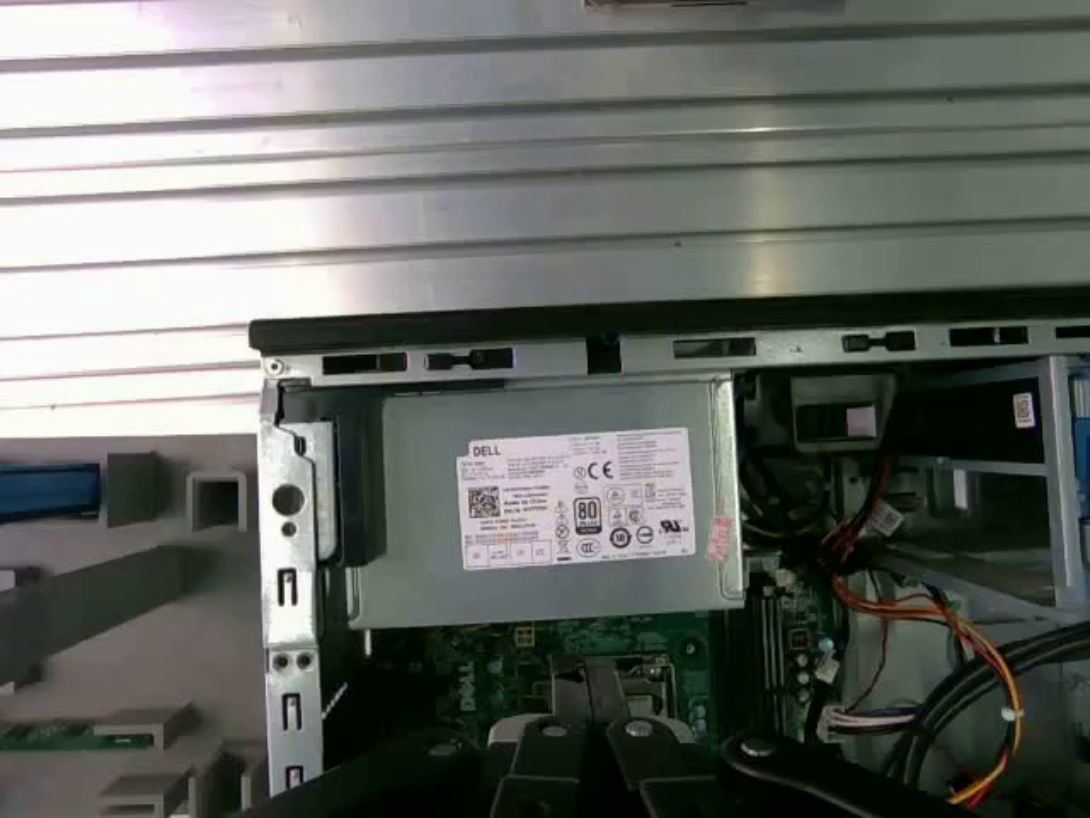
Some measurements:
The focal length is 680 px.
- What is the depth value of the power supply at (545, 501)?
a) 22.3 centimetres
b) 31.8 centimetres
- a)
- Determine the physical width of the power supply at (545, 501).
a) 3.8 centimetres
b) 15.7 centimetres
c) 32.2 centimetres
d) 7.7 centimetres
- d)
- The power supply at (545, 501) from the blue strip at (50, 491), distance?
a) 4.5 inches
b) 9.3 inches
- b)
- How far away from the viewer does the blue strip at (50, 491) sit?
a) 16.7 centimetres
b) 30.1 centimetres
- b)
